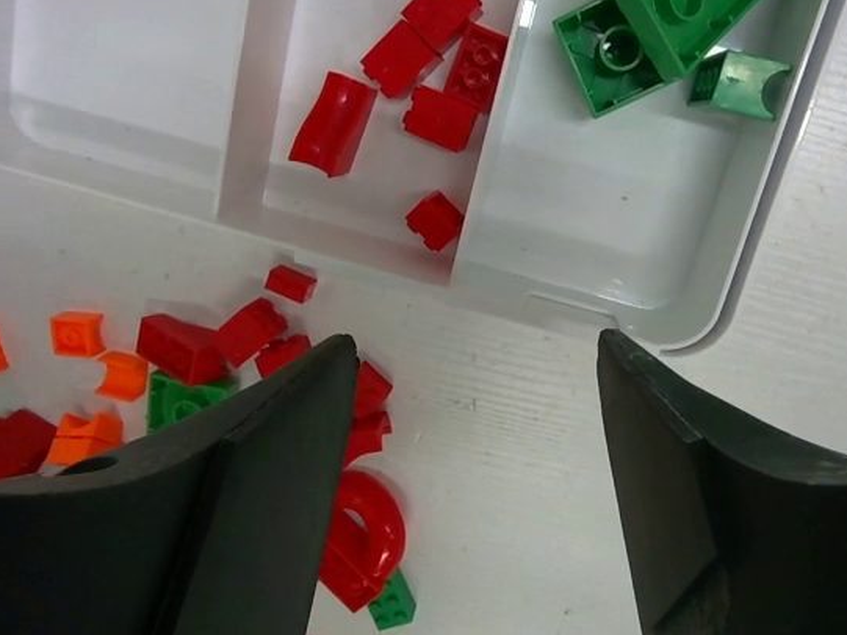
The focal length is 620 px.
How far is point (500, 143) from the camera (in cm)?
21.4
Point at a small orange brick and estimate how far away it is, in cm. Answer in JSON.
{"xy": [75, 330], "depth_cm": 24.2}
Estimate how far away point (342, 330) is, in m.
0.241
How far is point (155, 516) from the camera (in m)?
0.062
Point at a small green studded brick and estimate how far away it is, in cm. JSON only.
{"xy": [736, 82], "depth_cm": 17.3}
